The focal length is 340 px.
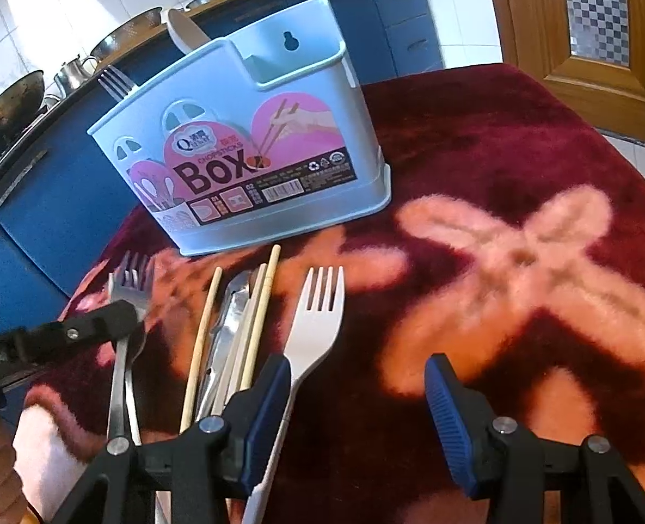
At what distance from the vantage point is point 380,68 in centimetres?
102.4

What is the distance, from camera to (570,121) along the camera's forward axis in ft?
0.700

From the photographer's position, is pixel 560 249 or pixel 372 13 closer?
pixel 560 249

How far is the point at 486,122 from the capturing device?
25.1 cm

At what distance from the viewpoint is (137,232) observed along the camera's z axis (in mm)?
365

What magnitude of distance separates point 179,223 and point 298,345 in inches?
6.12

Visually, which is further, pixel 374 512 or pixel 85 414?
pixel 85 414

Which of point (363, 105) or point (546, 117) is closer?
point (363, 105)

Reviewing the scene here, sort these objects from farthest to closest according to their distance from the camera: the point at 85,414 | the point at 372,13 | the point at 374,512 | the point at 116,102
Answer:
the point at 372,13
the point at 116,102
the point at 85,414
the point at 374,512

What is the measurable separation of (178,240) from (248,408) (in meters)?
0.214

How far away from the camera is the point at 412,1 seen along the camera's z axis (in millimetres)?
1008

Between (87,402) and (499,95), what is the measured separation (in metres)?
0.462

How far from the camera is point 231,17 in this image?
0.618 metres

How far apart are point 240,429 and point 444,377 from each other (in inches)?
2.49

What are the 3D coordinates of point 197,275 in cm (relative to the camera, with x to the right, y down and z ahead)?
(-9.3, 0.9, 23.8)

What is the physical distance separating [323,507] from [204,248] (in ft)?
0.703

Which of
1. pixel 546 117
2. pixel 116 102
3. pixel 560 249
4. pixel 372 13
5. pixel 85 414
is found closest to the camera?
pixel 560 249

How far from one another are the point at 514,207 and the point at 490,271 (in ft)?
0.188

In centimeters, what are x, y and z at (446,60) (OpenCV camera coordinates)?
(55.0, -95.4, 127.4)

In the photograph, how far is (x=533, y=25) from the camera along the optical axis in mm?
863

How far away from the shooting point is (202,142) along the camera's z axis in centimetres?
18.7

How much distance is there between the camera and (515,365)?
0.108m

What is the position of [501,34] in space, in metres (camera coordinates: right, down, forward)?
(0.697, -0.956, 0.988)
